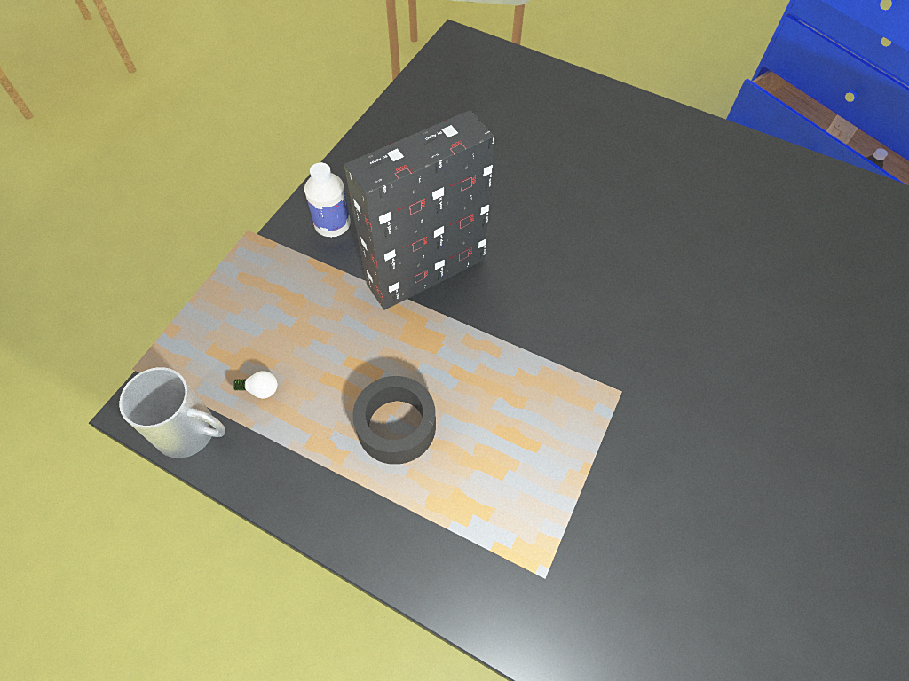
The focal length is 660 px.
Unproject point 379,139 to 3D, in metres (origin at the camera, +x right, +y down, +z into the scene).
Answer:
(-0.134, -0.360, 1.183)

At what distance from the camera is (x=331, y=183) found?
0.997 m

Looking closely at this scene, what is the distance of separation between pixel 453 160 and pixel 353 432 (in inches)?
15.20

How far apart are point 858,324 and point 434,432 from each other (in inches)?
26.25

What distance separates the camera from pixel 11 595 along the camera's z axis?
1.512m

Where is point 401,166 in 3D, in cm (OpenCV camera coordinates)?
(-6.4, -21.1, 80.0)

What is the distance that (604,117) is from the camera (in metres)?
1.216

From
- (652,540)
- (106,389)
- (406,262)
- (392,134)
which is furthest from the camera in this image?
(106,389)

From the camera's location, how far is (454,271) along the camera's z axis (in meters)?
1.031

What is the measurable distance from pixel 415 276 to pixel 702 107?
178.5cm

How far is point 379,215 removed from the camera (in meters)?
0.824

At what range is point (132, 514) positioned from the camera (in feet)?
5.266

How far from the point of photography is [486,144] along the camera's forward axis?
82.9 centimetres

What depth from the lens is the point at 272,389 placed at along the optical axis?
912 mm

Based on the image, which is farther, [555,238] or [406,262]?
[555,238]

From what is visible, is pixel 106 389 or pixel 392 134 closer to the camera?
pixel 392 134

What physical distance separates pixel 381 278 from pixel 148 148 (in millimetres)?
1656
